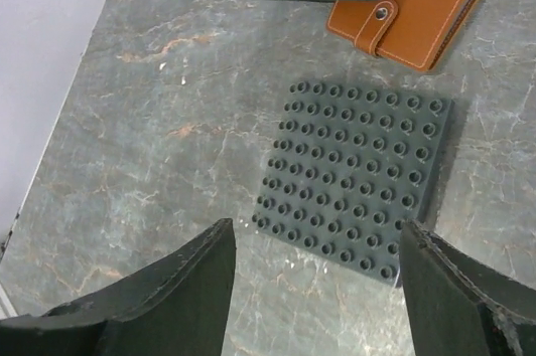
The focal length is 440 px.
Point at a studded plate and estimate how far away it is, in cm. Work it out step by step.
Pixel: (351, 176)
Endpoints: (325, 257), (376, 91)
Size in pixels = √((376 - 325)² + (257 - 91)²) = 174 px
Physical size ≈ 12.3 cm
Depth = focal length · physical size / size in pixels = 440 · 12.3 / 174 = 31.1 cm
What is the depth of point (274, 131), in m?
0.382
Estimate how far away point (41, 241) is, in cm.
57.1
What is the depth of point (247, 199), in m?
0.385
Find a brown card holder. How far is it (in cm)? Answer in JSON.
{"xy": [402, 27], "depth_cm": 31.1}
